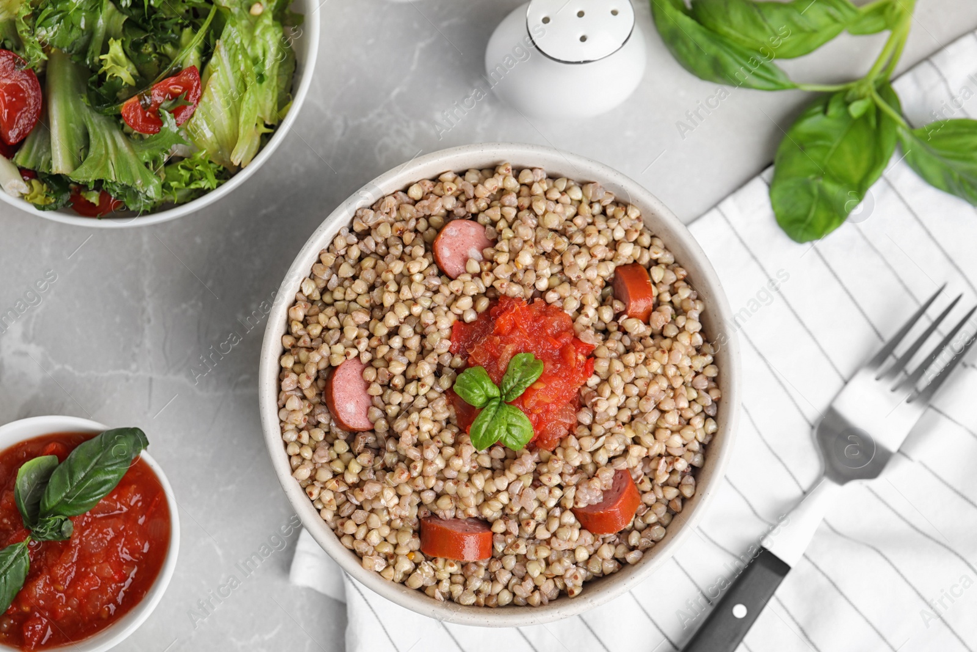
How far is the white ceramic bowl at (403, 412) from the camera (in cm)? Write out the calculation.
Endpoints: (260, 394), (740, 394)
True size ≈ 17.3 cm
Size in pixels = 740 - 260 = 480 px
Focal length ≈ 1970 px
Depth = focal length · true size / size in pixels = 1970 · 17.3 / 480 = 71.0 cm
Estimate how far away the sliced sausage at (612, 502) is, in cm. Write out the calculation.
Endpoints: (583, 527), (634, 482)
True size ≈ 2.4 cm
Size in pixels = √((634 - 583)² + (527 - 482)²) = 68 px
Depth = focal length · true size / size in pixels = 1970 · 2.4 / 68 = 69.5 cm
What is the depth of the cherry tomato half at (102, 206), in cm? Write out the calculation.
Endpoints: (69, 199), (121, 205)
True size ≈ 1.9 cm
Size in pixels = √((121 - 69)² + (205 - 199)²) = 52 px
Depth = focal length · true size / size in pixels = 1970 · 1.9 / 52 = 72.0 cm
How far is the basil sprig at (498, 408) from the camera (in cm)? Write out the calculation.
Endpoints: (516, 354), (516, 450)
True size ≈ 3.3 cm
Size in pixels = 450 - 354 = 96 px
Depth = focal length · true size / size in pixels = 1970 · 3.3 / 96 = 67.7 cm
